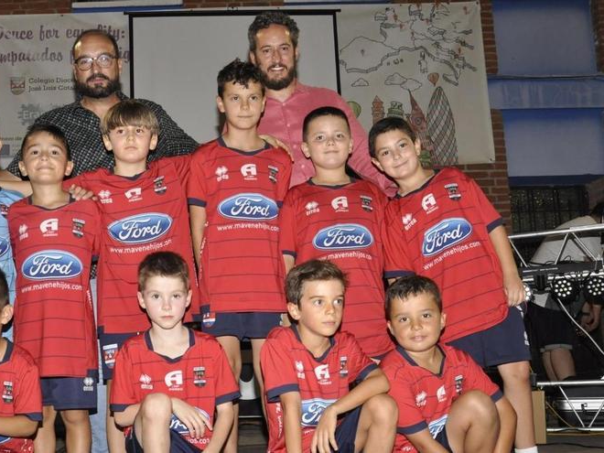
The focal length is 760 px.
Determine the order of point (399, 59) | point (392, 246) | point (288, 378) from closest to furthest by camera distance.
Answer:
point (288, 378) → point (392, 246) → point (399, 59)

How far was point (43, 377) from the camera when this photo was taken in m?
3.12

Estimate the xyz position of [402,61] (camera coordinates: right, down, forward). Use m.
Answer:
(0.96, -1.58, 7.34)

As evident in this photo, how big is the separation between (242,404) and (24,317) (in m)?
3.00

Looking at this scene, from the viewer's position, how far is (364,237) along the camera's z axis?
3422 mm

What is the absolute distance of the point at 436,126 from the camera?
7.28 meters

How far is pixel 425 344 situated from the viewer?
309 centimetres

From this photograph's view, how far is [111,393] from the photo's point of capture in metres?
3.01

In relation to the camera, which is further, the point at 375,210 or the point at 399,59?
the point at 399,59

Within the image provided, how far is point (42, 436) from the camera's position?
124 inches

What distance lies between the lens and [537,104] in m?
7.65

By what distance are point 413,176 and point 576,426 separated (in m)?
2.84

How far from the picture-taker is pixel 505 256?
3.36 meters

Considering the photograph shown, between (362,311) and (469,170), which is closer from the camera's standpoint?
(362,311)

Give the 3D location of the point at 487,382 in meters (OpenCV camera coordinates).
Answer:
(0.76, 0.64, 3.15)

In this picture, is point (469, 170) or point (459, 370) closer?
point (459, 370)

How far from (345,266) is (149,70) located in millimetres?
4495

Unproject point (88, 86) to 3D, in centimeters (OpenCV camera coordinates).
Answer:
(-107, -70, 378)

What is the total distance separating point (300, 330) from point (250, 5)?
203 inches

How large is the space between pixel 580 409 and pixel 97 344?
362cm

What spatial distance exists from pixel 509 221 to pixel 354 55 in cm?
220

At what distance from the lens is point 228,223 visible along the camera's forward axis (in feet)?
10.9

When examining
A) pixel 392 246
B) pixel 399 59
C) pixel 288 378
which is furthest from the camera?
pixel 399 59
